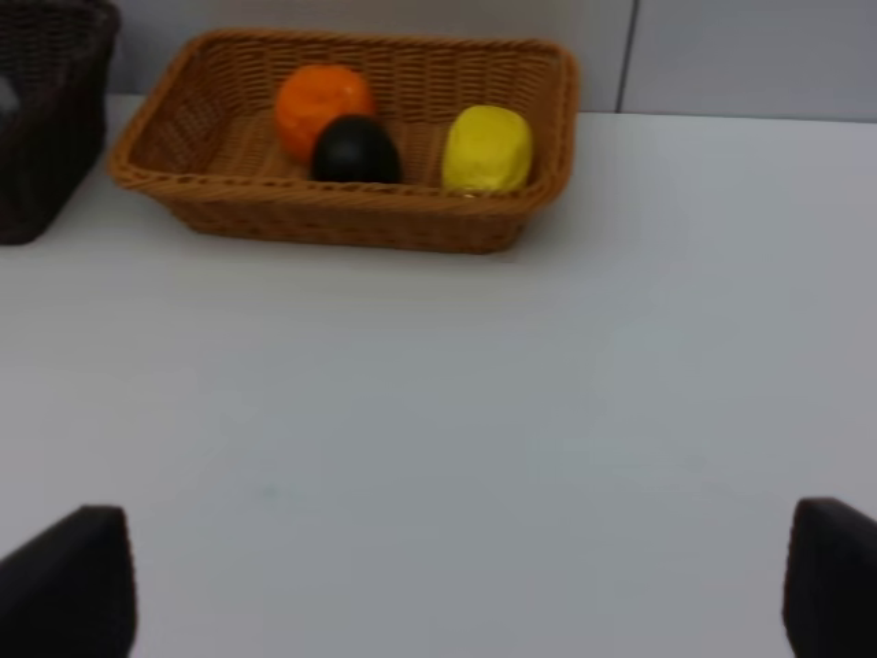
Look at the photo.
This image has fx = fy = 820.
true length of the orange-tan basket at (343, 221)	29.2 cm
the dark round fruit at (358, 147) grasp width	5.2 cm
object width the yellow lemon at (487, 147)	5.5 cm
